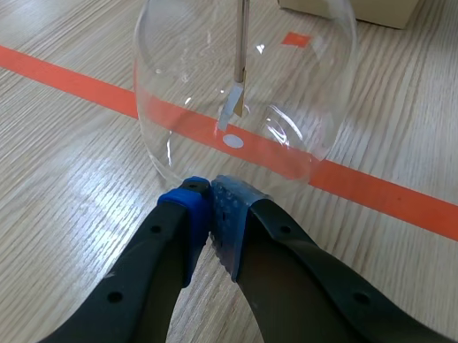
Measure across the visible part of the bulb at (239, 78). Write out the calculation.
True size ≈ 14.3 cm
Edges: (134, 78), (352, 78)
Size in pixels = 352 - 134 = 218 px
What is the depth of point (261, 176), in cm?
17.9
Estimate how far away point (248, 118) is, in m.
0.204
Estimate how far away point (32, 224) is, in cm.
17.1
